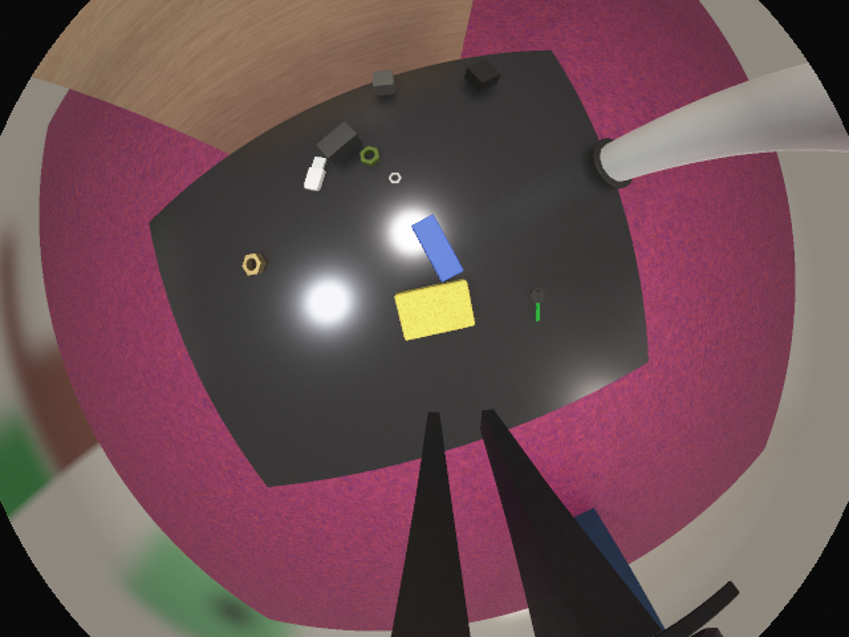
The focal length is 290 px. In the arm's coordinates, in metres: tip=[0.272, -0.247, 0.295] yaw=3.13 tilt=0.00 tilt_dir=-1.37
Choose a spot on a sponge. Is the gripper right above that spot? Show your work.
Sponge: at (434, 308)
Going straight down, the gripper lands at: (435, 316)
Gap right in the picture: about -0.001 m
Gap up in the picture: about 0.010 m
Picture right, in the arm's axes = (cos(yaw), sin(yaw)) = (cos(3.13), sin(3.13)) = (-1.000, 0.012)
Picture up, in the arm's axes = (-sin(yaw), cos(yaw)) = (-0.012, -1.000)
Move = gap right * picture right + gap up * picture up = -0.001 * (-1.000, 0.012) + 0.010 * (-0.012, -1.000) = (0.001, -0.010) m
Goal = tip + move = (0.272, -0.247) + (0.001, -0.010) = (0.273, -0.257) m
Distance to move = sqrt(0.001^2 + (-0.010)^2) = 0.010 m
Lined up (within 0.02 m)? 0.010 < 0.02, so yes
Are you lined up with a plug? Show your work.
Plug: at (316, 174)
Going straight down, the gripper lands at: (435, 316)
Gap right in the picture: about -0.169 m
Gap up in the picture: about 0.208 m
Picture right, in the arm's axes = (cos(yaw), sin(yaw)) = (cos(3.13), sin(3.13)) = (-1.000, 0.012)
Picture up, in the arm's axes = (-sin(yaw), cos(yaw)) = (-0.012, -1.000)
Move = gap right * picture right + gap up * picture up = -0.169 * (-1.000, 0.012) + 0.208 * (-0.012, -1.000) = (0.167, -0.210) m
Goal = tip + move = (0.272, -0.247) + (0.167, -0.210) = (0.439, -0.457) m
Distance to move = sqrt(0.167^2 + (-0.210)^2) = 0.268 m
Lined up (within 0.02 m)? 0.268 >= 0.02, so no
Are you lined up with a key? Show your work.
Key: at (537, 299)
Going straight down, the gripper lands at: (435, 316)
Gap right in the picture: about 0.160 m
Gap up in the picture: about 0.017 m
Picture right, in the arm's axes = (cos(yaw), sin(yaw)) = (cos(3.13), sin(3.13)) = (-1.000, 0.012)
Picture up, in the arm's axes = (-sin(yaw), cos(yaw)) = (-0.012, -1.000)
Move = gap right * picture right + gap up * picture up = 0.160 * (-1.000, 0.012) + 0.017 * (-0.012, -1.000) = (-0.160, -0.015) m
Goal = tip + move = (0.272, -0.247) + (-0.160, -0.015) = (0.112, -0.262) m
Distance to move = sqrt((-0.160)^2 + (-0.015)^2) = 0.161 m
Lined up (within 0.02 m)? 0.161 >= 0.02, so no
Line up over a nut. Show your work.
Nut: at (369, 161)
Going straight down, the gripper lands at: (435, 316)
Gap right in the picture: about -0.090 m
Gap up in the picture: about 0.221 m
Picture right, in the arm's axes = (cos(yaw), sin(yaw)) = (cos(3.13), sin(3.13)) = (-1.000, 0.012)
Picture up, in the arm's axes = (-sin(yaw), cos(yaw)) = (-0.012, -1.000)
Move = gap right * picture right + gap up * picture up = -0.090 * (-1.000, 0.012) + 0.221 * (-0.012, -1.000) = (0.087, -0.222) m
Goal = tip + move = (0.272, -0.247) + (0.087, -0.222) = (0.359, -0.469) m
Distance to move = sqrt(0.087^2 + (-0.222)^2) = 0.238 m
Already lined up (within 0.02 m)? 0.238 >= 0.02, so no
